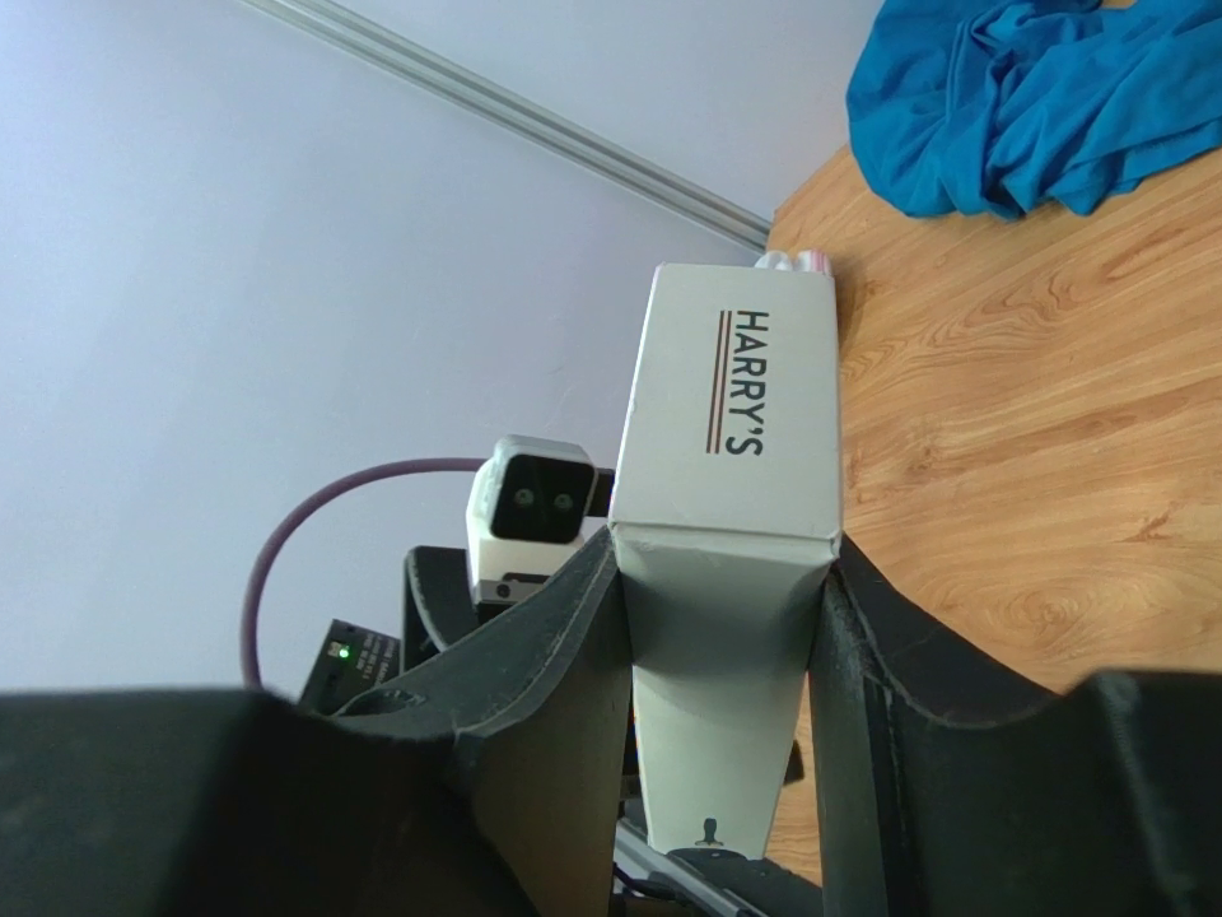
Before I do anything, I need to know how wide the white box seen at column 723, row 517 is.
I'd put it at 1.2 inches.
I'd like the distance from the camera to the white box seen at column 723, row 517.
Roughly 4.6 inches from the viewpoint.
